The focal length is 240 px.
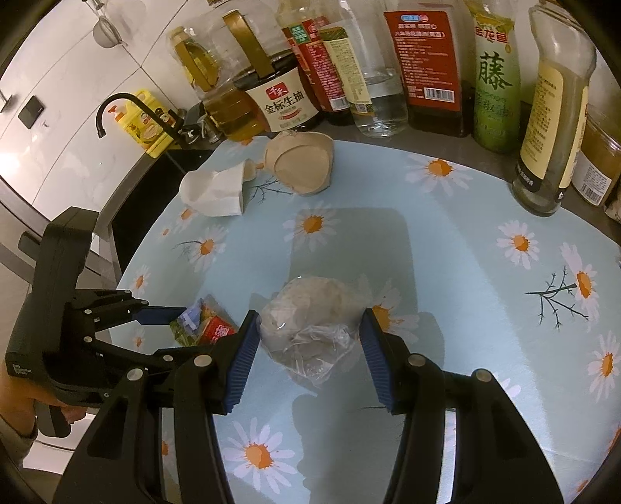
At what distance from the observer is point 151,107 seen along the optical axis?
0.524m

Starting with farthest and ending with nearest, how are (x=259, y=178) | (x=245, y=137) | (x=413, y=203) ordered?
(x=245, y=137) > (x=259, y=178) > (x=413, y=203)

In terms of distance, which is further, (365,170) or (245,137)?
(245,137)

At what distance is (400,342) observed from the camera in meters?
0.088

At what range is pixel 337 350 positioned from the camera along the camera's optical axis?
0.114 metres

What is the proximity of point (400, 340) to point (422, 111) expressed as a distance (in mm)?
230

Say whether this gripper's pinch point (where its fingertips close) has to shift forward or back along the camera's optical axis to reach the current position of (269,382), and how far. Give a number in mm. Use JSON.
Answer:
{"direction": "forward", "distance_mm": 30}

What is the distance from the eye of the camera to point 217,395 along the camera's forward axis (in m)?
0.063

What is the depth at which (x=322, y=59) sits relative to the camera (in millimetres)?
192

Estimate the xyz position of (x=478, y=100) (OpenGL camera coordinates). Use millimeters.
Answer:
(159, 147, -142)

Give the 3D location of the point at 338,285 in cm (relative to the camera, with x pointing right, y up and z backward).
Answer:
(1.6, -1.5, -12.1)

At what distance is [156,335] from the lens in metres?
0.233

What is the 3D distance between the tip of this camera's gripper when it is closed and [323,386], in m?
0.054

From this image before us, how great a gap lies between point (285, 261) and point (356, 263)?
63mm

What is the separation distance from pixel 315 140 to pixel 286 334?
178 millimetres

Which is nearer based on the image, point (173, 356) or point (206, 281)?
point (173, 356)

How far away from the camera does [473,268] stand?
0.139 metres

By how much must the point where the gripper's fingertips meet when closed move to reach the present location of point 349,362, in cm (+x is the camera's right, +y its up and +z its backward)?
(2.7, -3.4, -1.7)

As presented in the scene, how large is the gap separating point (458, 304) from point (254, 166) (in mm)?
279

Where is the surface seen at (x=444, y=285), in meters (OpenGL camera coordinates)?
(0.093, -0.020, -0.143)

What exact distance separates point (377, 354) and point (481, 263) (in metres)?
0.115

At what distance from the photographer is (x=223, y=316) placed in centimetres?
20.6

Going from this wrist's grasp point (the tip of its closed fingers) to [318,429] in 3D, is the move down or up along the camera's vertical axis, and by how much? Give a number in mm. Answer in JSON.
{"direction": "down", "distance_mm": 79}

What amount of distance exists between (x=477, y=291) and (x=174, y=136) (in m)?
0.791

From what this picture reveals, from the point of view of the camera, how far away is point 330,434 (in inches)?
4.92

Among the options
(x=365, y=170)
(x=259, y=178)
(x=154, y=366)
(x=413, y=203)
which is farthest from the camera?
(x=259, y=178)

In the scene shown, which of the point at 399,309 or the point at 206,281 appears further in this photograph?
the point at 206,281
